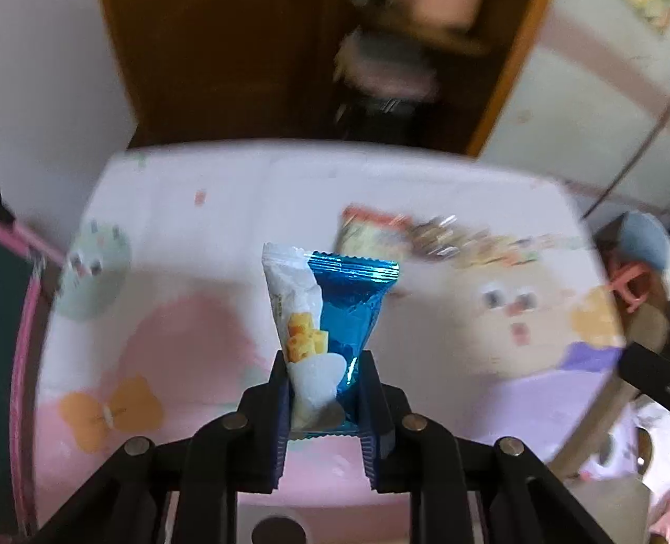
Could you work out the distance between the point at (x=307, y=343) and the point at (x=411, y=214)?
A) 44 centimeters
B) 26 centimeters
B)
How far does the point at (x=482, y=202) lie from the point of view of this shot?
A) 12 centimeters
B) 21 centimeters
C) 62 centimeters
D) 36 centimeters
D)
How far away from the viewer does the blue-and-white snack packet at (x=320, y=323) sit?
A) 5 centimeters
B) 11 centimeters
B)
